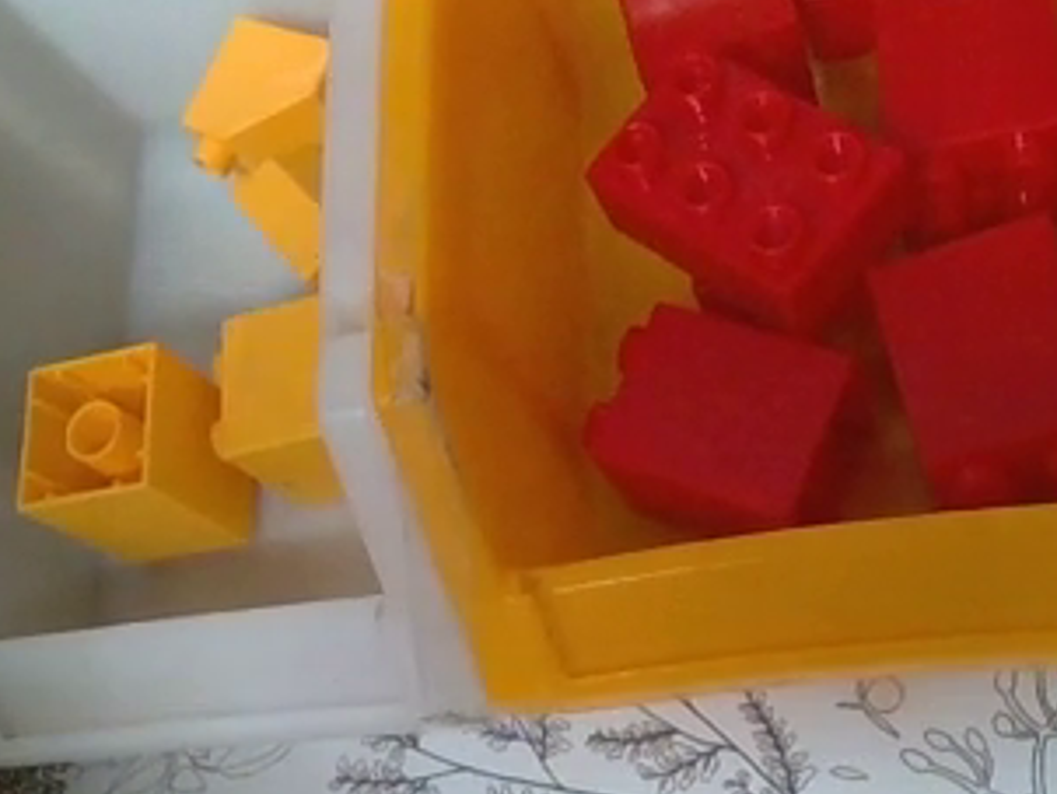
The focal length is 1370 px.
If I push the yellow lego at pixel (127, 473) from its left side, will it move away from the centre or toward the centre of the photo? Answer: toward the centre
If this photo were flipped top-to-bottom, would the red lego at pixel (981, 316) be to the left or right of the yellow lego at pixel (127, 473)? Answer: right
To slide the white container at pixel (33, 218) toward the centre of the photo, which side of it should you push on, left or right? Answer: left
